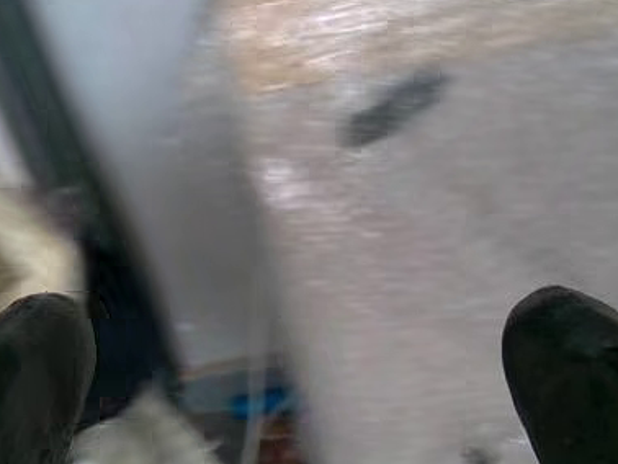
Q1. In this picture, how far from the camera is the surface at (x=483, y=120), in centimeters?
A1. Around 32.6 centimeters.

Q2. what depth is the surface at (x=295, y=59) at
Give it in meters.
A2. Somewhere near 0.328 meters.

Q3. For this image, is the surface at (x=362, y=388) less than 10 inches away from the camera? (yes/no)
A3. No.

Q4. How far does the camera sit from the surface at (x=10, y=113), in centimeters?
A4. I'd say 83.6 centimeters.

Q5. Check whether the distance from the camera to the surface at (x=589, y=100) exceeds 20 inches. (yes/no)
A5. No.

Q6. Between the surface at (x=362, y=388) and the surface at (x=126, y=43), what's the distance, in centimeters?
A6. About 61.1 centimeters apart.

